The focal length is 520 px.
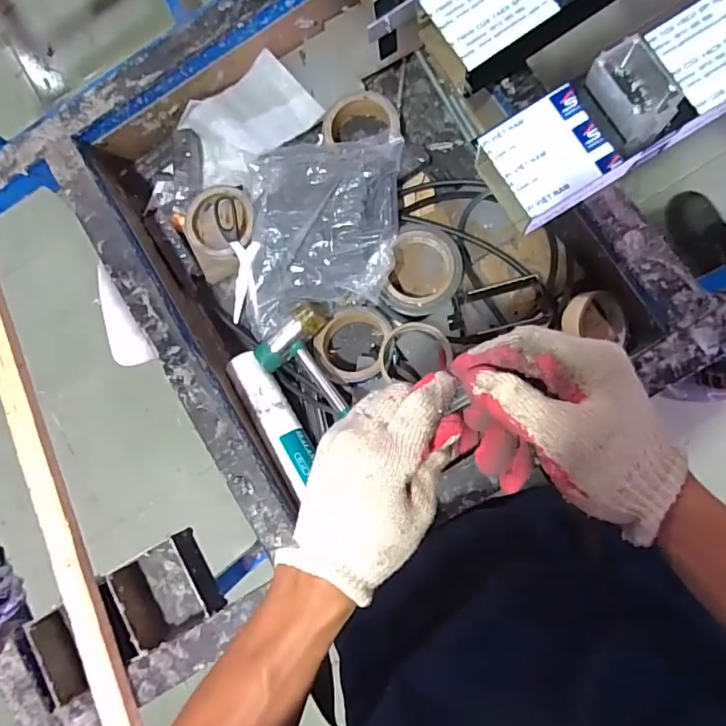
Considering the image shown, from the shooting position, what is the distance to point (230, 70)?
685 mm

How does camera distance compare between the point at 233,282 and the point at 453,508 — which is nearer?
the point at 453,508

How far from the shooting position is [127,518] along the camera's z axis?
1.403 m

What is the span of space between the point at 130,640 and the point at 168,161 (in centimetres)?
60.8

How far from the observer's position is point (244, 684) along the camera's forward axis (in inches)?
12.48

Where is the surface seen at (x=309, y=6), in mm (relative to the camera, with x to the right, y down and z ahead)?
(-69, -462, 671)

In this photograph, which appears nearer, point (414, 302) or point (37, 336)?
point (414, 302)

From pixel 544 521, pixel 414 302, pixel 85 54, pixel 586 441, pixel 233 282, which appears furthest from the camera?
pixel 85 54

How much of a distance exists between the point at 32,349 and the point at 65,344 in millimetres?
79

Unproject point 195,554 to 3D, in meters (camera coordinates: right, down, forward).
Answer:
(-0.195, 0.225, 0.605)

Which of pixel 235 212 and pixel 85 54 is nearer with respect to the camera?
pixel 235 212

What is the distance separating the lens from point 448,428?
0.334 metres

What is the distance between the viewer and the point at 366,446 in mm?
302

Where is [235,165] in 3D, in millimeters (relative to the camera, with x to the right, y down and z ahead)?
(-169, -263, 687)

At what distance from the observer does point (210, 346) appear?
0.681 meters

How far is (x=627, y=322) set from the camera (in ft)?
2.018

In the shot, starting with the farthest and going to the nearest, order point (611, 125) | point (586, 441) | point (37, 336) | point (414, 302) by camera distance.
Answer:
point (37, 336) > point (414, 302) > point (611, 125) > point (586, 441)

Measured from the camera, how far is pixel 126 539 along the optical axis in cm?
139.6

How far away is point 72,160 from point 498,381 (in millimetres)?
602

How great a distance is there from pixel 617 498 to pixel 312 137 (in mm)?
602

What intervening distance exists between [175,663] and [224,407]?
0.904 ft

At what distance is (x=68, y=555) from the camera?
557 millimetres

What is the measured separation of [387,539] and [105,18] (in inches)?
77.65
